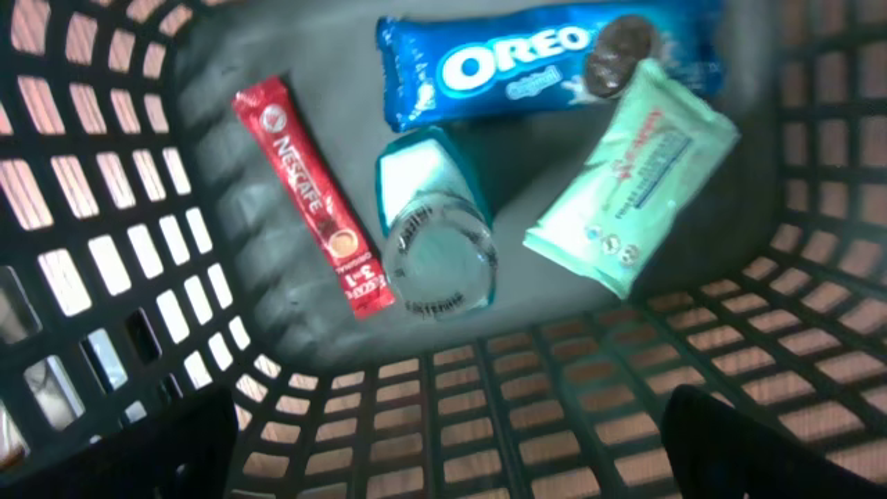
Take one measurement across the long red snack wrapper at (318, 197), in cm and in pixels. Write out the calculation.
True size ≈ 15.5 cm
Endpoints: (254, 88), (383, 308)
Size in pixels = √((383 - 254)² + (308 - 88)²) = 255 px
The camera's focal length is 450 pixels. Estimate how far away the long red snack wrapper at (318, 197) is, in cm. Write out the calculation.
Depth = focal length · true size / size in pixels = 450 · 15.5 / 255 = 27.4 cm
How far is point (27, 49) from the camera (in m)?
0.173
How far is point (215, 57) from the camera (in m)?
0.261
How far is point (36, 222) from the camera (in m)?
0.168
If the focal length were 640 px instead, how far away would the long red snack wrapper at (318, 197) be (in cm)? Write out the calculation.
Depth = focal length · true size / size in pixels = 640 · 15.5 / 255 = 38.9 cm
